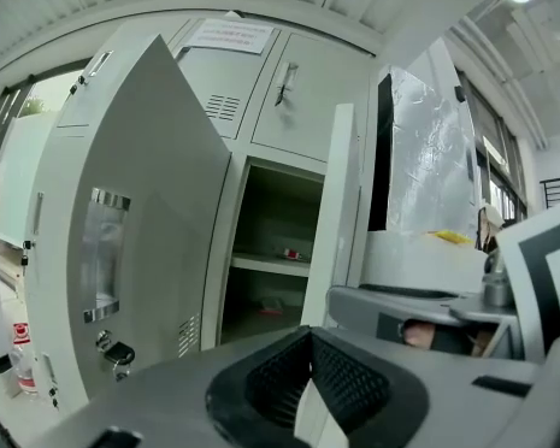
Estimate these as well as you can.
(1) Not the pixel distance, the real one: how far is pixel (199, 346) from pixel (467, 243)?
[1] 152.5 cm
[2] 75.8 cm
Solution: 2
(2) Which one is farther, camera-wise: pixel (320, 128) or pixel (390, 112)?
[1] pixel (320, 128)
[2] pixel (390, 112)
Solution: 2
(3) closest to cam between pixel (228, 112) and pixel (199, 346)?
[1] pixel (199, 346)
[2] pixel (228, 112)
Solution: 1
(4) Could you estimate how far pixel (355, 78) is from the camera?
[1] 174.4 cm
[2] 86.9 cm
[3] 21.6 cm
[4] 43.3 cm
Solution: 4
(5) Pixel (467, 243) — depth?
[1] 37.2 cm
[2] 56.8 cm
Solution: 1
